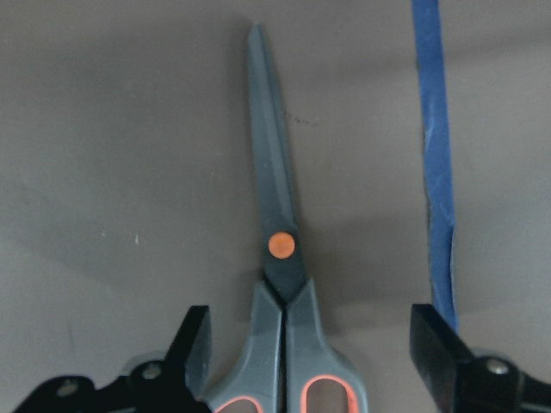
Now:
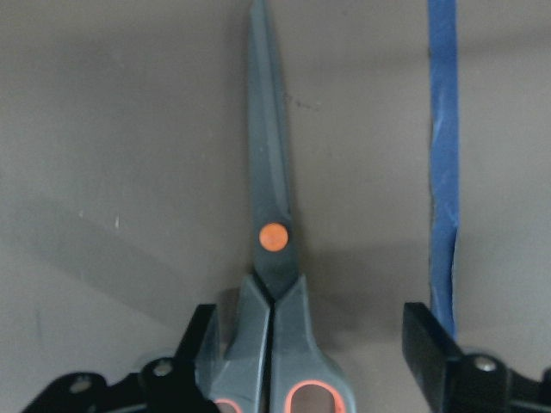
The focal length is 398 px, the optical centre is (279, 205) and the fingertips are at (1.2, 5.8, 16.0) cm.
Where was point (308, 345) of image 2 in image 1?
[319, 343]
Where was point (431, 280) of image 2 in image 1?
[431, 276]
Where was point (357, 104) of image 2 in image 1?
[353, 117]
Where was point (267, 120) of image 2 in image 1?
[269, 139]
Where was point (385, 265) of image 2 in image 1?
[387, 264]
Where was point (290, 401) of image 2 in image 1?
[305, 395]
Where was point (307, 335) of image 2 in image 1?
[318, 334]
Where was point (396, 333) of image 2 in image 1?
[401, 326]
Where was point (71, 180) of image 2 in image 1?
[87, 192]
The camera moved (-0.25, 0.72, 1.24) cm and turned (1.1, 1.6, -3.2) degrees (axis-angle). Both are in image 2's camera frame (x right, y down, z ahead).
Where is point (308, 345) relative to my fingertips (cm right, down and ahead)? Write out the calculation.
In image 1: (319, 343)
Lens distortion: small
Without the rotation = (319, 343) rotated by (-1.1, -1.6, 3.2) degrees = (300, 353)
Shift in x = 300 − 308 = -8 px, too small to triangulate
Depth ≈ 15.0 cm
Right of the camera = (x − centre x) × depth / focal length = (308 − 279) × 15.0 / 398 = 1.1 cm
Down from the camera = (y − centre y) × depth / focal length = (345 − 205) × 15.0 / 398 = 5.3 cm
Offset = (right, down, depth) − fingertips = (1.1, 5.3, 15.0) − (1.2, 5.8, 16.0) = (-0.1, -0.5, -1.0) cm
If I closed now, would that point be between the fingertips? yes
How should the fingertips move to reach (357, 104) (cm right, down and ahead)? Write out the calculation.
In image 1: (353, 117)
Lens distortion: small
Without the rotation = (353, 117) rotated by (-1.1, -1.6, 3.2) degrees = (346, 129)
Shift in y = 129 − 104 = 25 px
Pixels from centre = 129 − 205 = -76 px
Depth = (focal length × move down − pixels from centre × move ahead) / shift = (398 × 0.72 − (-76) × 1.24) / 25 = (286.56 − (-94.24)) / 25 = 380.8 / 25 = 15.2 cm
Right of the camera = (x − centre x) × depth / focal length = (357 − 279) × 15.2 / 398 = 3.0 cm
Down from the camera = (y − centre y) × depth / focal length = (104 − 205) × 15.2 / 398 = -3.9 cm
Offset = (right, down, depth) − fingertips = (3.0, -3.9, 15.2) − (1.2, 5.8, 16.0) = (1.8, -9.7, -0.8) cm
If I closed now, would that point be between the fingertips? no
